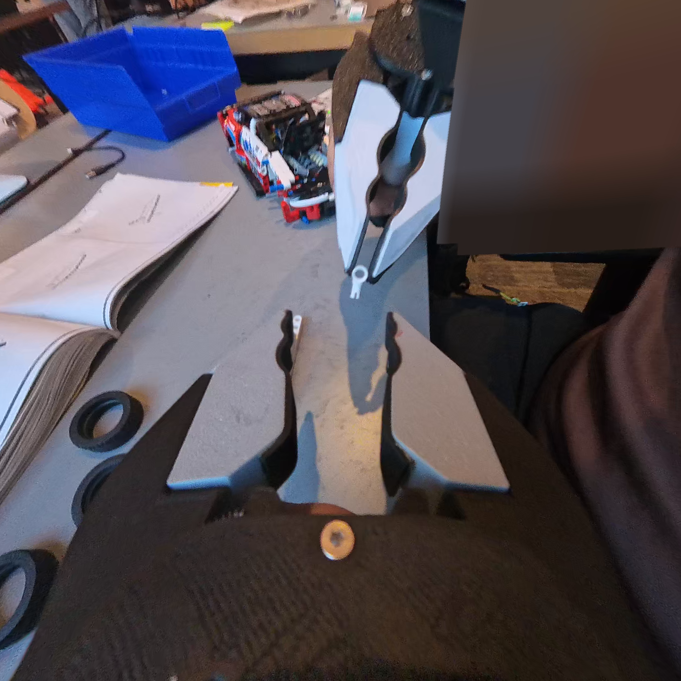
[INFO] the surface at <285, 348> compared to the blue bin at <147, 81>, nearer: surface at <285, 348>
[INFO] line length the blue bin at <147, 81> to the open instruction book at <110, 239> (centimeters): 58
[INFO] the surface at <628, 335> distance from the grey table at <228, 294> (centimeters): 33
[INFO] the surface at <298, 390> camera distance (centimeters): 22
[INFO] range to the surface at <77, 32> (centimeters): 175
